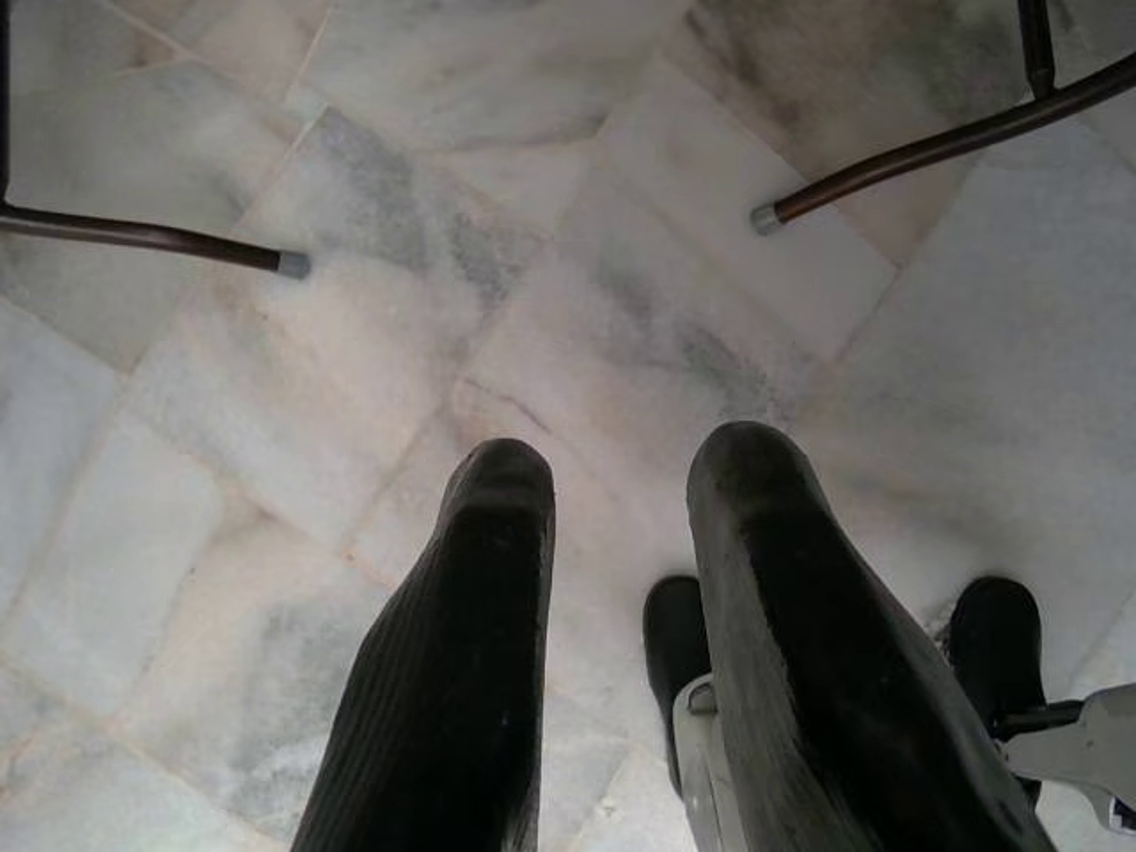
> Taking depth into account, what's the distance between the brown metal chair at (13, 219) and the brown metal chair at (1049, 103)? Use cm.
Approximately 77 cm
